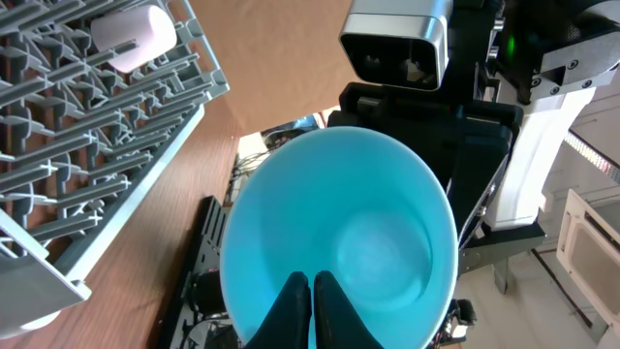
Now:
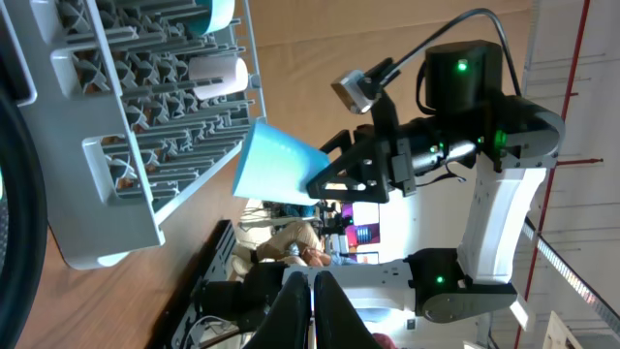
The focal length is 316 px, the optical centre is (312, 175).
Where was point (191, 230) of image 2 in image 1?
[166, 223]
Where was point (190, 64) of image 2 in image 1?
[92, 30]
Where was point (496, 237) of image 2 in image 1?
[512, 176]
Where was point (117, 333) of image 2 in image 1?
out of view
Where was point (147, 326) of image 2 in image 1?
[139, 344]
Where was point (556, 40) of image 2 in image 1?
out of view
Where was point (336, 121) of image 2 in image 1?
[308, 51]
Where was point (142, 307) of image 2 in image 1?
[125, 331]
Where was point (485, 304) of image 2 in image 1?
[506, 248]
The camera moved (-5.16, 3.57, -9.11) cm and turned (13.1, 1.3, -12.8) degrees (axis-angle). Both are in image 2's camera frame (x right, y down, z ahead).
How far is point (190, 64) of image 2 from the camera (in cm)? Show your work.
Same point in image 1: (92, 30)
Lens distortion: small
Corrected for the turn = (92, 30) rotated by (-13.1, -1.3, 12.8) degrees = (129, 67)
Parallax in x = 129 - 190 = -61 px
Pixels from centre = 129 - 312 = -183 px
Depth = (focal length * move right - pixels from centre * move ahead) / parallax = (316 * (-5.16) - (-183) * (-9.11)) / (-61) = (-1630.56 - 1667.13) / (-61) = -3297.69 / (-61) = 54.1 cm
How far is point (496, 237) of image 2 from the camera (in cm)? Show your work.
Same point in image 1: (512, 176)
Lens distortion: small
Corrected for the turn = (512, 176) rotated by (-13.1, -1.3, 12.8) degrees = (497, 294)
Parallax in y = 294 - 237 = 57 px
Pixels from centre = 294 - 175 = 119 px
Depth = (focal length * move down - pixels from centre * move ahead) / parallax = (316 * 3.57 - 119 * (-9.11)) / 57 = (1128.12 - (-1084.09)) / 57 = 2212.21 / 57 = 38.8 cm
